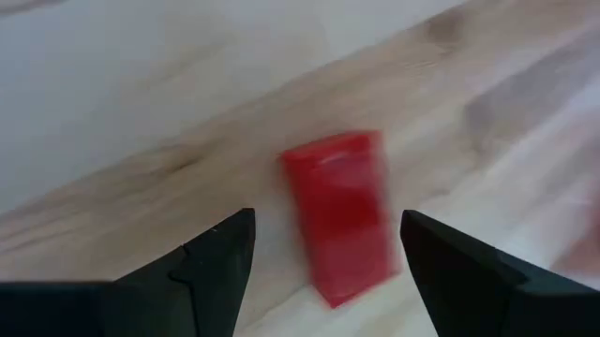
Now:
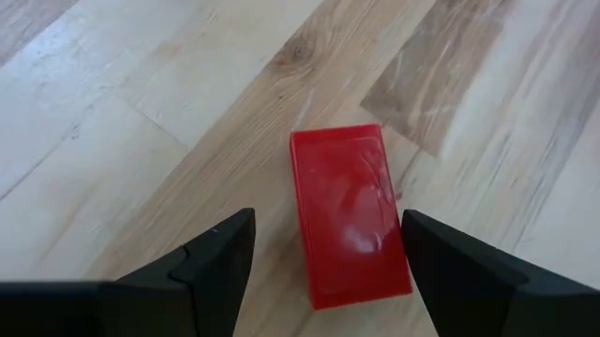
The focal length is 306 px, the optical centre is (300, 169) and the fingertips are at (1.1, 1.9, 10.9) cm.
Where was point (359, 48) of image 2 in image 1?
[491, 55]
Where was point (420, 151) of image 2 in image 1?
[474, 169]
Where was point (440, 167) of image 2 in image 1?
[481, 183]
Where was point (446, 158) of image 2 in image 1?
[487, 178]
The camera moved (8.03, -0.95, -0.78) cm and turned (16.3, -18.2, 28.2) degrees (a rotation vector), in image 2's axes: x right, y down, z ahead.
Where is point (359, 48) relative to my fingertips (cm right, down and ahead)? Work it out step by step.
Same point in image 1: (491, 55)
Lens distortion: small
With the camera's turn undone = (491, 55) rotated by (-16.3, 18.2, -28.2) degrees = (549, 19)
Shift in x = 549 - 359 = 190 px
Pixels from centre = 549 - 300 = 249 px
Depth = (focal length · move right - pixels from centre · move ahead) / shift = (306 · 8.03 - 249 · (-0.78)) / 190 = (2457.18 - (-194.22)) / 190 = 2651.4 / 190 = 14.0 cm
Right of the camera = (x - centre x) · depth / focal length = (359 - 300) · 14.0 / 306 = 2.7 cm
Down from the camera = (y - centre y) · depth / focal length = (48 - 169) · 14.0 / 306 = -5.5 cm
Offset = (right, down, depth) - fingertips = (2.7, -5.5, 14.0) - (1.1, 1.9, 10.9) = (1.6, -7.4, 3.1) cm
If I closed now, would that point be between the fingertips? no
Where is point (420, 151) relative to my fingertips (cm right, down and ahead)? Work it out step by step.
Same point in image 1: (474, 169)
Lens distortion: small
With the camera's turn undone = (474, 169) rotated by (-16.3, 18.2, -28.2) degrees = (628, 131)
Shift in x = 628 - 420 = 208 px
Pixels from centre = 628 - 300 = 328 px
Depth = (focal length · move right - pixels from centre · move ahead) / shift = (306 · 8.03 - 328 · (-0.78)) / 208 = (2457.18 - (-255.84)) / 208 = 2713.02 / 208 = 13.0 cm
Right of the camera = (x - centre x) · depth / focal length = (420 - 300) · 13.0 / 306 = 5.1 cm
Down from the camera = (y - centre y) · depth / focal length = (151 - 169) · 13.0 / 306 = -0.8 cm
Offset = (right, down, depth) - fingertips = (5.1, -0.8, 13.0) - (1.1, 1.9, 10.9) = (4.0, -2.7, 2.1) cm
If I closed now, would that point be between the fingertips? no
